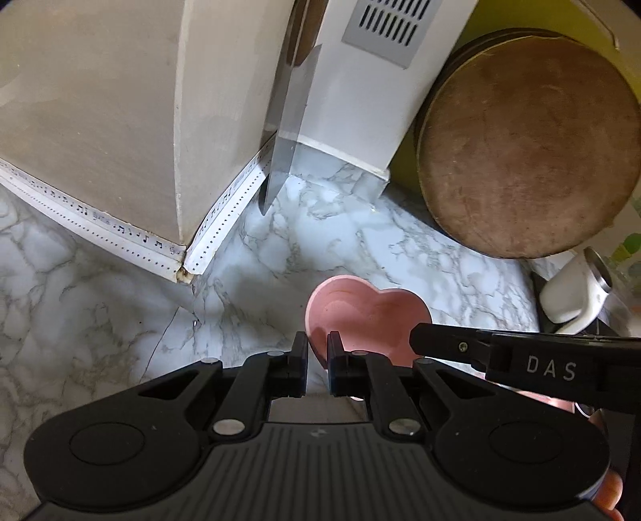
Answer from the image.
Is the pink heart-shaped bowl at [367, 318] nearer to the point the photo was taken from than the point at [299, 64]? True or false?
True.
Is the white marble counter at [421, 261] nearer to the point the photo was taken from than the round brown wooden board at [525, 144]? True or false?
False.
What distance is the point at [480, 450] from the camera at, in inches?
It's about 1.8in away.
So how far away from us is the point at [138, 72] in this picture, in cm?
Its depth is about 10.5cm.
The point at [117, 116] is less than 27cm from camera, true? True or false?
True.
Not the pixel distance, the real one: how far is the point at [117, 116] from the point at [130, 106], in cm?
The distance is about 1.5cm.
